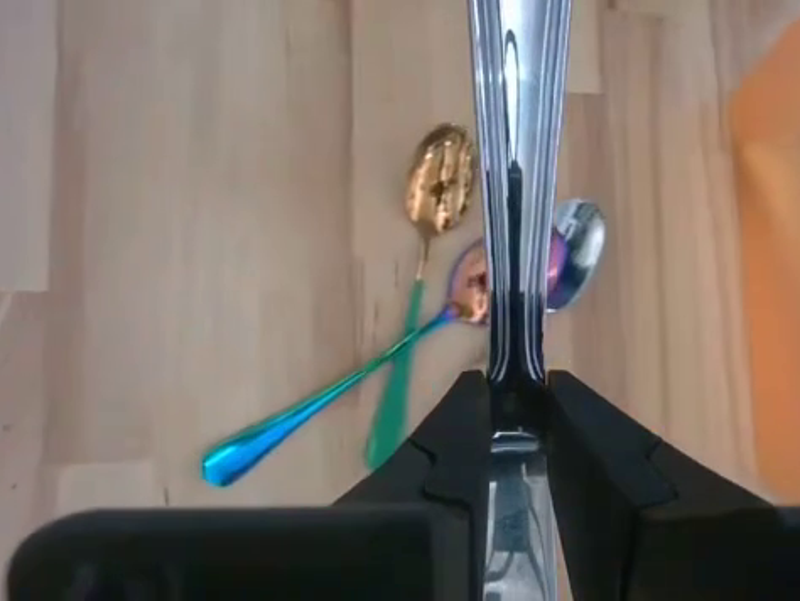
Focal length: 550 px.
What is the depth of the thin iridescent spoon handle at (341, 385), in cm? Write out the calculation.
Real span ≈ 13.6 cm
Opposite edges: (205, 477), (449, 314)
Span in the image = √((449 − 205)² + (477 − 314)²) = 293 px
Distance from the camera = focal length × real span / span in the image = 550 × 13.6 / 293 = 25.5 cm
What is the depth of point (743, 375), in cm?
30.2
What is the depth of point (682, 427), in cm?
29.4
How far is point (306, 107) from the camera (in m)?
0.275
